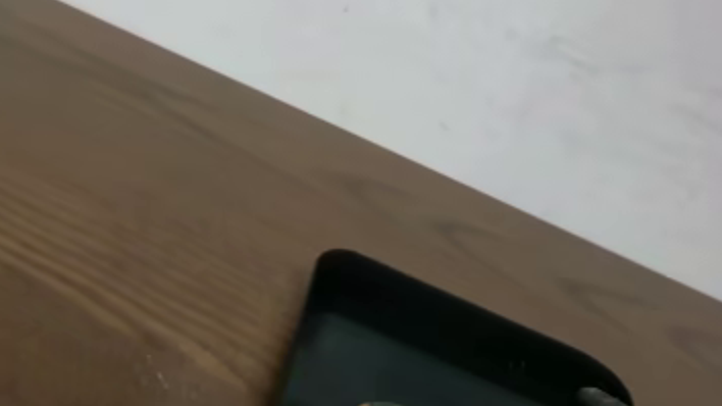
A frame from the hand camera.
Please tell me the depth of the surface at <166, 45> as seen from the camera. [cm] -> About 61.9 centimeters.
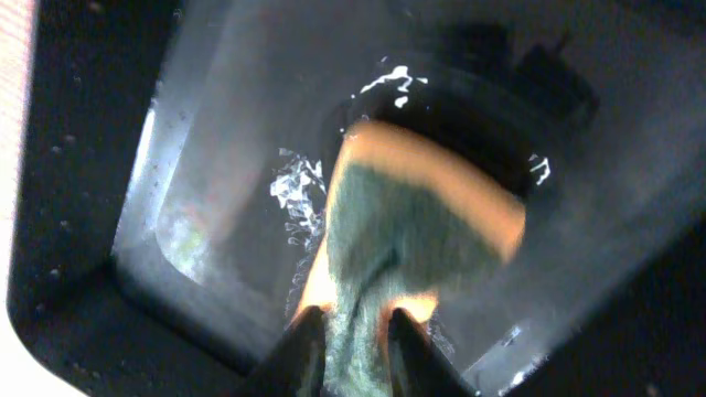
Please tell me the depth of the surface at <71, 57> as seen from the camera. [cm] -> About 9.7 centimeters.
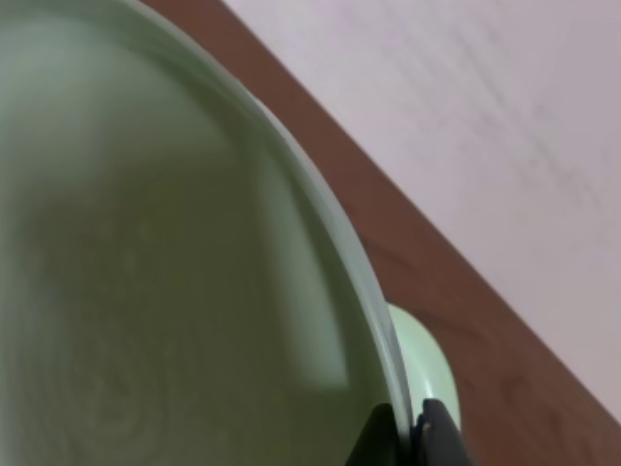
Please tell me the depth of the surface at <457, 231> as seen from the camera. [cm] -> About 54.6 centimeters.
